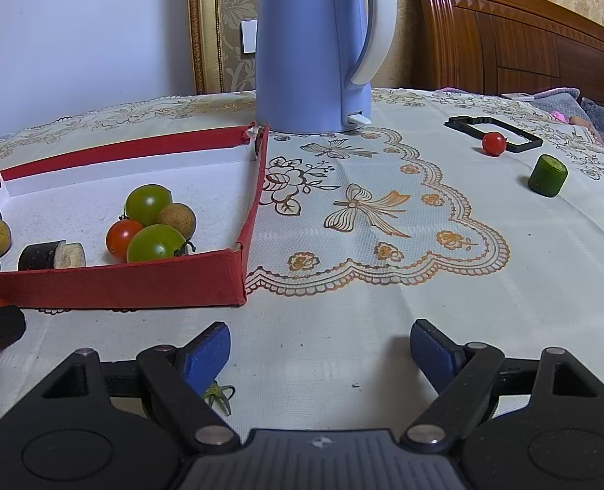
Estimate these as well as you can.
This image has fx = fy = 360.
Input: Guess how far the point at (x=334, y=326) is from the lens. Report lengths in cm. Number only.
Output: 16.8
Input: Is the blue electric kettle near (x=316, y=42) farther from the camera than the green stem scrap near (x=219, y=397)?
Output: Yes
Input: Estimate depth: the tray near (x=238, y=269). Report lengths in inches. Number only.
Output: 6.7
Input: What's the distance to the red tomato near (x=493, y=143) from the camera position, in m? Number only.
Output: 0.342
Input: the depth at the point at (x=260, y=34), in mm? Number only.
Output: 376
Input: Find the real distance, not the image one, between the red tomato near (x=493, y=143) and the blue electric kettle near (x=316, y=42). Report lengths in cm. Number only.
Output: 22.2
